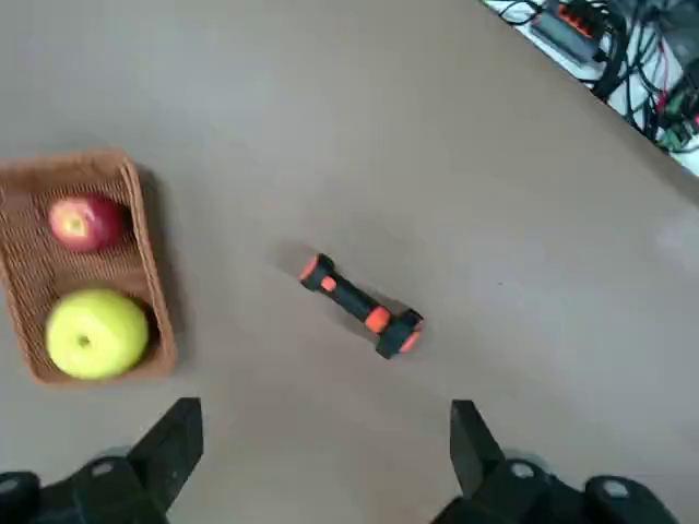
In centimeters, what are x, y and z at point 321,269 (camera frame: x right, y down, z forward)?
(-3.8, 0.1, 54.0)

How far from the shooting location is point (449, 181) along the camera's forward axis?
23.66 inches

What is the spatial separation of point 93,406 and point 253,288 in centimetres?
29.8

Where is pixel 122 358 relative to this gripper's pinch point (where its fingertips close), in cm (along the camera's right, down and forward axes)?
(-27.5, 6.2, 36.6)

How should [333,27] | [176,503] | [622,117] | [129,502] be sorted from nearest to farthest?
[129,502] < [333,27] < [622,117] < [176,503]

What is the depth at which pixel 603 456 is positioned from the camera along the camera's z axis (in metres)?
0.682

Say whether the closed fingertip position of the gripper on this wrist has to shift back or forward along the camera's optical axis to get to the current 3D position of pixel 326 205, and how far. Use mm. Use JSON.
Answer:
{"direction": "forward", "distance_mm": 440}

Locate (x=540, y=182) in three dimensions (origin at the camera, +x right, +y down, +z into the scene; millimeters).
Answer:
(272, -123, 609)

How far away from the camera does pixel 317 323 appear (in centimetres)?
62.1

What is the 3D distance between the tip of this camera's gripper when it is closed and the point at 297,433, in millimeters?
535

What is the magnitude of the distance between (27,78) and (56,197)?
15.4cm

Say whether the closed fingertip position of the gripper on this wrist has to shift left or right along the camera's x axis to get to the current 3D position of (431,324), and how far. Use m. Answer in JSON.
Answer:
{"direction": "right", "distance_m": 0.128}

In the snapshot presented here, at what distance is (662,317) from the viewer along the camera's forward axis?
0.650 m

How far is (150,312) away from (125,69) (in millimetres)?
327

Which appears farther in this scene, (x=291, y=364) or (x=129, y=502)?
(x=291, y=364)

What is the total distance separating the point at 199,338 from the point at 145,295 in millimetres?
96

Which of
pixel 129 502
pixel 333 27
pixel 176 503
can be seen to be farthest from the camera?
pixel 176 503

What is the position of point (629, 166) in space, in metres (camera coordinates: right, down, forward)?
(0.406, -0.148, 0.613)

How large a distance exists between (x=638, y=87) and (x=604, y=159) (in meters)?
0.105

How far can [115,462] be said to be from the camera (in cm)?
9.9

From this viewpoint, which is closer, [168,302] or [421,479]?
[168,302]

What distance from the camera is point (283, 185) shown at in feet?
1.930

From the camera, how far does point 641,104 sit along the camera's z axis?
0.596 metres

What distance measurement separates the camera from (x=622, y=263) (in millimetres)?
634

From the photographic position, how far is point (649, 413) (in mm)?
674

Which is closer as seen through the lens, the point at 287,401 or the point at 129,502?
the point at 129,502

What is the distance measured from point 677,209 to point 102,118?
829mm
